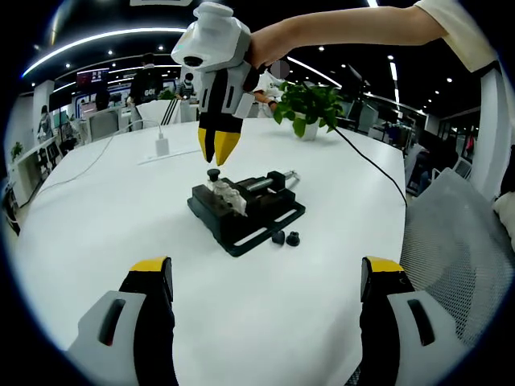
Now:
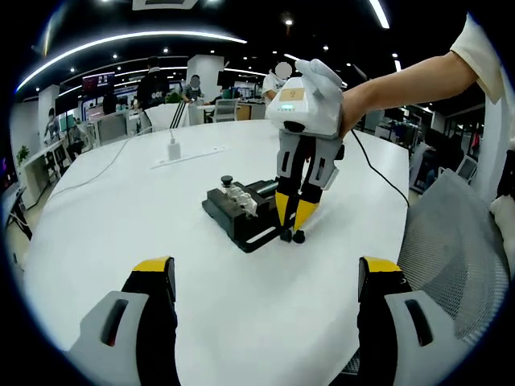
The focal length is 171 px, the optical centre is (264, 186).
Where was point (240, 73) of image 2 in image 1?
hidden
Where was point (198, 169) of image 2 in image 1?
[186, 165]
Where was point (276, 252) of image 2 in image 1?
[267, 254]
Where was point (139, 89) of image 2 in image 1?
[132, 86]
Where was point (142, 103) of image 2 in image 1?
[135, 99]
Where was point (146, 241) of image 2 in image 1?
[127, 241]
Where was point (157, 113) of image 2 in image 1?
[148, 109]
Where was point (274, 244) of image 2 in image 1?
[265, 247]
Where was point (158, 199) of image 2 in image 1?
[143, 196]
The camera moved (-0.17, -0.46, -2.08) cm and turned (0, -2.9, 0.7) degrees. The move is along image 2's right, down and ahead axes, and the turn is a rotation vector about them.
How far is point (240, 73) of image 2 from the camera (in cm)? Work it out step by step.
Same point in image 1: hidden, so can't triangulate
Depth by eye: about 506.9 cm
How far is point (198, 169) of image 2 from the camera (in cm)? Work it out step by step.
Same point in image 1: (186, 165)
Lens distortion: too large to triangulate
Depth by eye: about 42.5 cm
